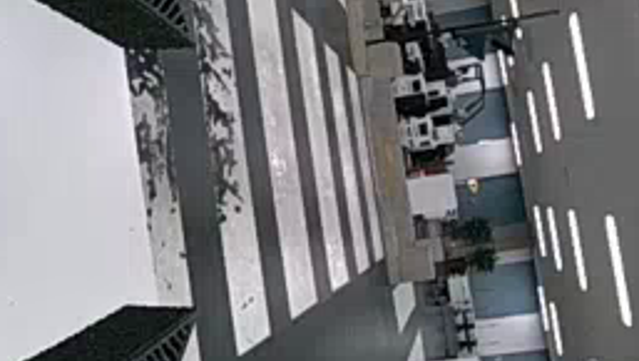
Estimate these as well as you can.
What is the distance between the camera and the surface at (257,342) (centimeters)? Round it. Around 274 centimeters.
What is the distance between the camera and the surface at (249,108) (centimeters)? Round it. Around 315 centimeters.
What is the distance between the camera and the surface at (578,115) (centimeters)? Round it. Around 662 centimeters.
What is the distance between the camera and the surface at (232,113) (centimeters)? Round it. Around 291 centimeters.
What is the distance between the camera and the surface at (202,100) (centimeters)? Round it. Around 260 centimeters.
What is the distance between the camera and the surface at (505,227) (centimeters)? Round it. Around 1417 centimeters.
